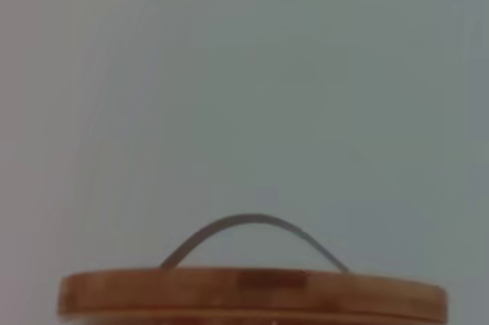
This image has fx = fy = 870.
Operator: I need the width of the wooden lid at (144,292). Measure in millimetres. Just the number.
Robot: 15
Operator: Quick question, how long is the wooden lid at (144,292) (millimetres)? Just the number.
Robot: 138
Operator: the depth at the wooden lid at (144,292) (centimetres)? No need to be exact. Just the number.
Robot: 28
